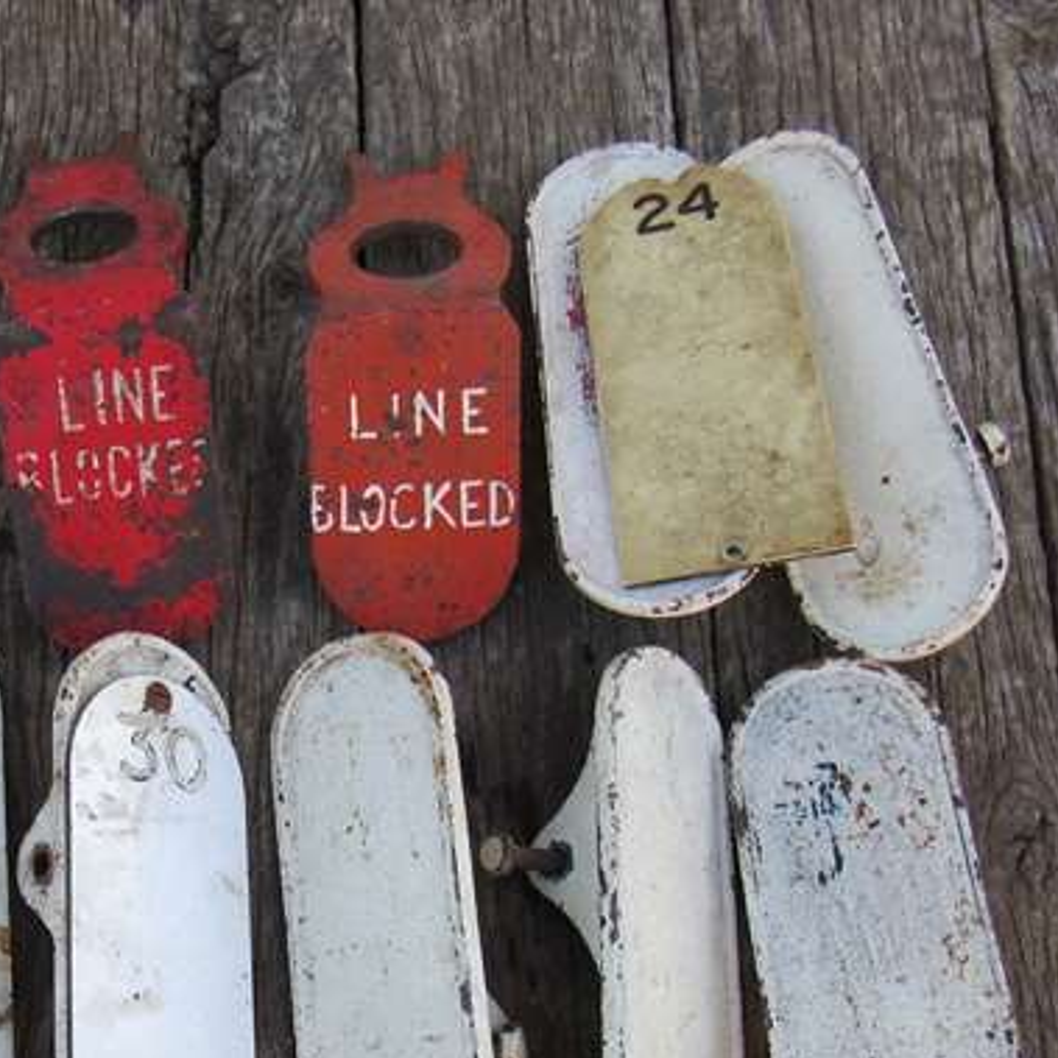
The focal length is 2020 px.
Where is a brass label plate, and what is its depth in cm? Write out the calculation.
Position in the image: (704, 383)
Edges: (671, 182), (738, 568)
Size in pixels = √((738 - 671)² + (568 - 182)²) = 392 px
Physical size ≈ 18.1 cm
Depth = focal length × physical size / size in pixels = 2020 × 18.1 / 392 = 93.3 cm
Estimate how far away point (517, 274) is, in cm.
101.4
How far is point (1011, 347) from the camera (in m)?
1.009
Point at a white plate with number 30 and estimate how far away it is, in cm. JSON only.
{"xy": [149, 964], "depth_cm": 84.1}
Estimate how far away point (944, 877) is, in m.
0.849
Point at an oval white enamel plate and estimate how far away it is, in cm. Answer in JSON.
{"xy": [386, 975], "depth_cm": 85.3}
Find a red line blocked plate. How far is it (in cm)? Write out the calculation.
Position in the image: (104, 408)
Edges: (76, 163), (127, 626)
Size in pixels = √((127 - 76)² + (626 - 163)²) = 466 px
Physical size ≈ 22.1 cm
Depth = focal length × physical size / size in pixels = 2020 × 22.1 / 466 = 95.8 cm
